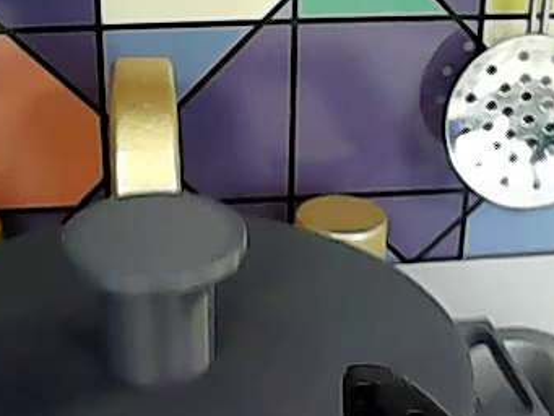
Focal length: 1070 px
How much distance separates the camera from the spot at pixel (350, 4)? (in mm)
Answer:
300 millimetres
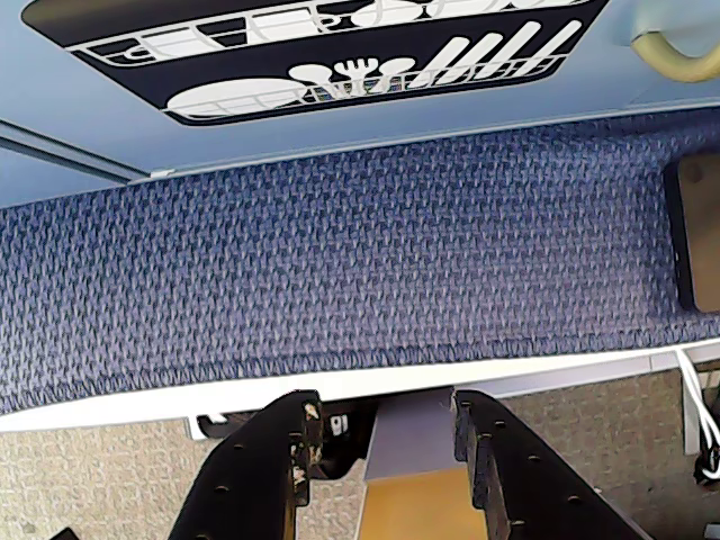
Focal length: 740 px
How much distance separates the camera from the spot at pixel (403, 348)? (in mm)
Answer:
258 millimetres
